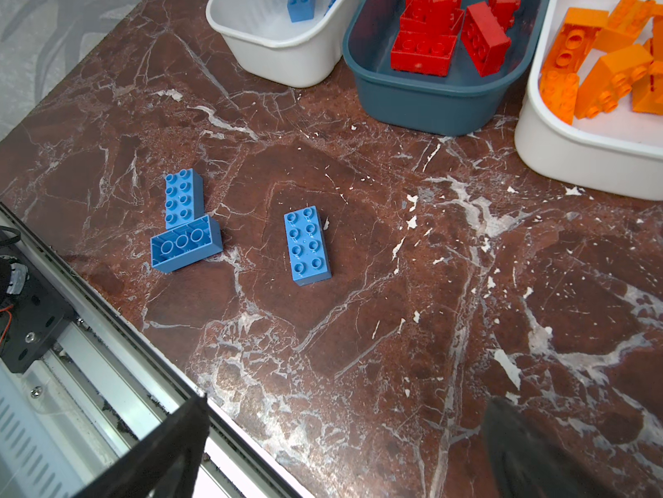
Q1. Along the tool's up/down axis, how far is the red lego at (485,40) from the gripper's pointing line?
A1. Up by 14 cm

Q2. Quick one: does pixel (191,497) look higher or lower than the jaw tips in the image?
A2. Lower

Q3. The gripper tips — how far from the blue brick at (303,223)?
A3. 19 cm

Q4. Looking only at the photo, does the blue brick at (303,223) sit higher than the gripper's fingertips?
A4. Yes

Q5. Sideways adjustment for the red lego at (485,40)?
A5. Right by 15 cm

